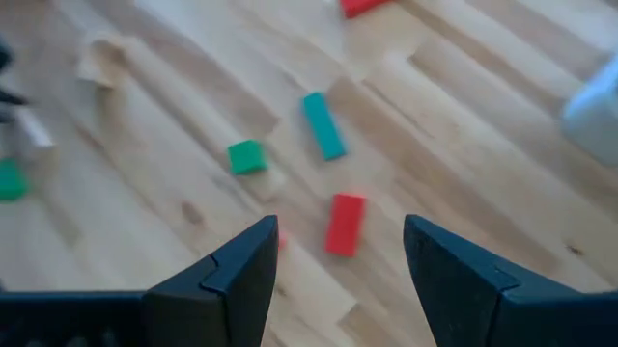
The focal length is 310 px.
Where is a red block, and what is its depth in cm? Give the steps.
Pixel: (349, 203)
Edge pixels: (339, 255), (350, 195)
Size in pixels = √((350 - 339)² + (255 - 195)²) = 61 px
Real size ≈ 6.3 cm
Distance from the camera = focal length × real size / size in pixels = 310 × 6.3 / 61 = 32.0 cm
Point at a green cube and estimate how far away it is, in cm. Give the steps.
Pixel: (247, 159)
Edge pixels: (230, 162), (262, 152)
Size in pixels = √((262 - 230)² + (162 - 152)²) = 34 px
Real size ≈ 3.6 cm
Distance from the camera = focal length × real size / size in pixels = 310 × 3.6 / 34 = 32.8 cm
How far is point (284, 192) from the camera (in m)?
0.350
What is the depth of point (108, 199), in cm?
38.8
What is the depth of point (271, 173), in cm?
35.4
